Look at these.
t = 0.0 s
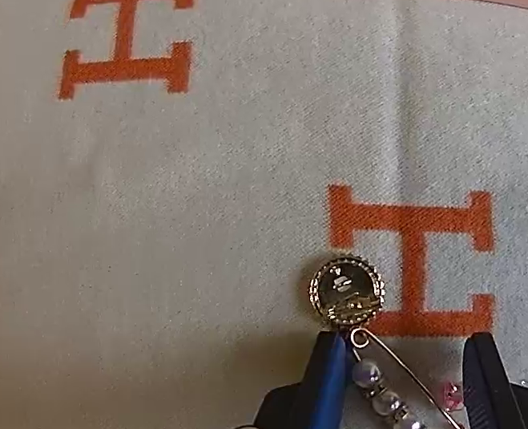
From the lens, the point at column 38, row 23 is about 142 millimetres away.
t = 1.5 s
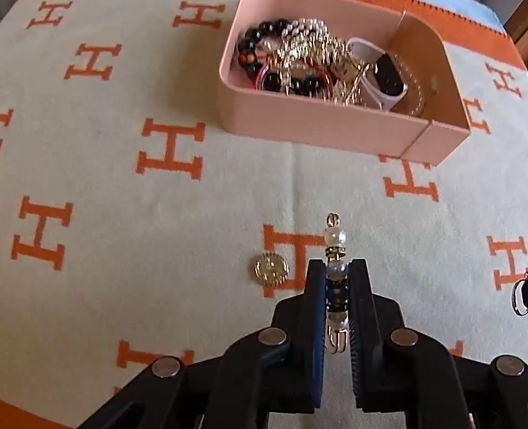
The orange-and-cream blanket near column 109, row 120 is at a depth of 227 millimetres.
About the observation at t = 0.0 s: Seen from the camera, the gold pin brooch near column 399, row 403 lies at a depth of 116 millimetres.
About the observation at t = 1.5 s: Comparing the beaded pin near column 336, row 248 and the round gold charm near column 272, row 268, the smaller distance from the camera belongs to the beaded pin.
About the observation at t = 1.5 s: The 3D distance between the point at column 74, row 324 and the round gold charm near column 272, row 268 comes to 128 millimetres.
